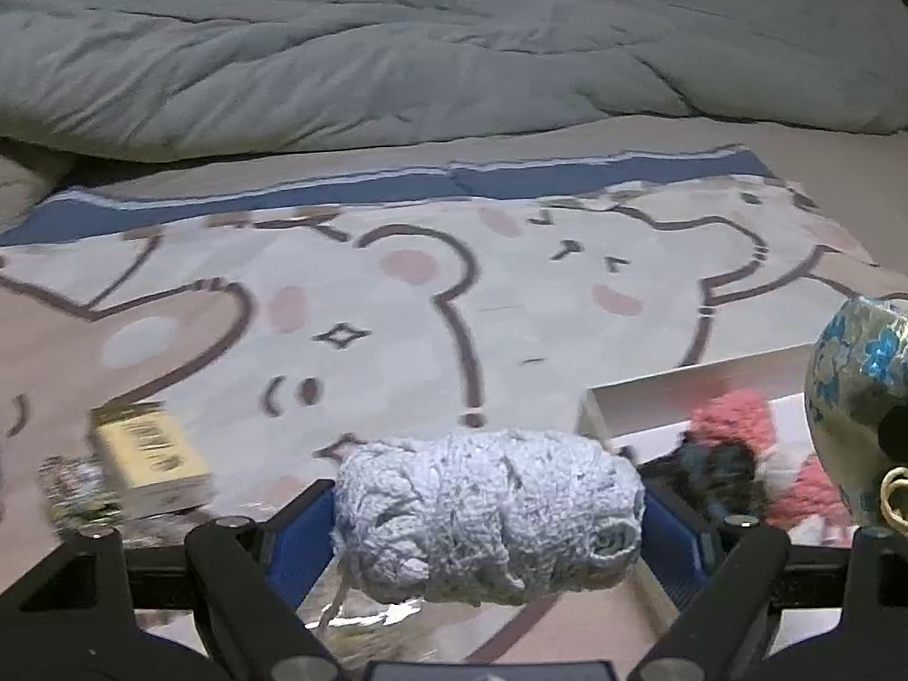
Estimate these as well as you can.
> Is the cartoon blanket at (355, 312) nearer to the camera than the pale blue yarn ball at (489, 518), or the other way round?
The pale blue yarn ball
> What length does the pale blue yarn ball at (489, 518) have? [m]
Approx. 0.063 meters
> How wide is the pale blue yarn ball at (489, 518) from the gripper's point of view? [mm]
Approx. 37 millimeters
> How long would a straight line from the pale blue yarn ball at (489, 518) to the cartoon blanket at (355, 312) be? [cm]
Approx. 34.5 centimeters
